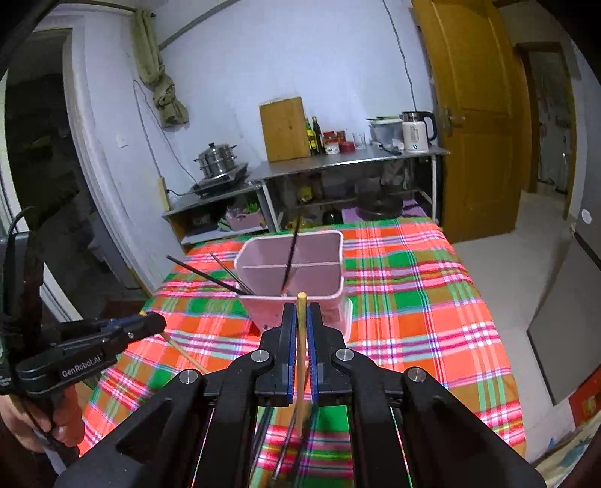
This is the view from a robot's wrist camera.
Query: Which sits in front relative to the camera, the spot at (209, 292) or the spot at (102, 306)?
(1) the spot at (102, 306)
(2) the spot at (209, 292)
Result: (2)
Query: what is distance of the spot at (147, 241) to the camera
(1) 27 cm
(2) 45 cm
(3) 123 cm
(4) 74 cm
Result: (3)
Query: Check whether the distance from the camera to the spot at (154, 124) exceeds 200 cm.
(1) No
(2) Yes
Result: (1)
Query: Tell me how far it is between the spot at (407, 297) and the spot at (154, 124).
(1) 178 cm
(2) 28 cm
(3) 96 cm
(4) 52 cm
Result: (1)
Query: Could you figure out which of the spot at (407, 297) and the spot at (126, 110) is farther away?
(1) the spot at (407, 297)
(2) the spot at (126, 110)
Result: (2)
